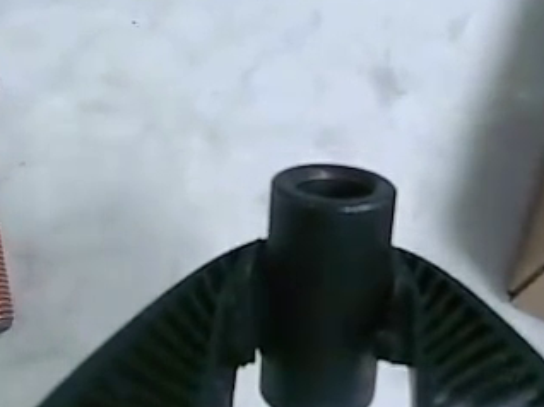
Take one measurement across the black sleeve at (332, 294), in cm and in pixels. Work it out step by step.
Real span ≈ 2.4 cm
Endpoints: (257, 294), (409, 294)
Span in pixels = 409 − 257 = 152 px
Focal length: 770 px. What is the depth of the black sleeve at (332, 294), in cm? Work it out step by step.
Depth = focal length × real span / span in pixels = 770 × 2.4 / 152 = 12.2 cm
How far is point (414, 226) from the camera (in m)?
0.216
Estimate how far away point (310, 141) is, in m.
0.227
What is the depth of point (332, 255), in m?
0.116
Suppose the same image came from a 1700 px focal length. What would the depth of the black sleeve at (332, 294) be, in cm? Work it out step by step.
Depth = focal length × real span / span in pixels = 1700 × 2.4 / 152 = 26.8 cm
